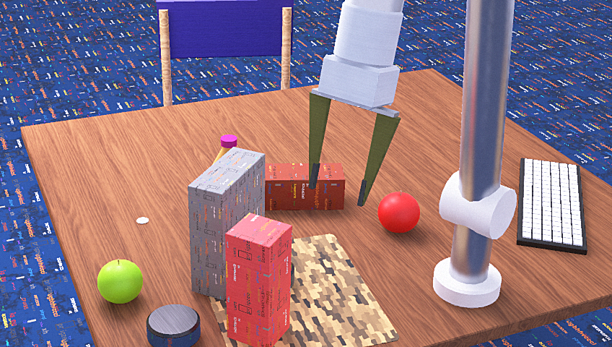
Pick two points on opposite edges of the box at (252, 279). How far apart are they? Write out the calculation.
Physical span ~ 10.2 cm
Opposite edges: (226, 279), (290, 281)
Apparent span = sqrt((290 - 226)**2 + (281 - 279)**2) = 64 px
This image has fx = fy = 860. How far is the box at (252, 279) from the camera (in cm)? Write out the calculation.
Depth = focal length * physical span / apparent span = 860 * 10.2 / 64 = 137.1 cm
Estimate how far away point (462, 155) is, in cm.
137.7
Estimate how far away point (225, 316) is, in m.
1.43
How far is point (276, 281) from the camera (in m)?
1.32
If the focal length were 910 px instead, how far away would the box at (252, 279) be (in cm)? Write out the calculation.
Depth = focal length * physical span / apparent span = 910 * 10.2 / 64 = 145.0 cm
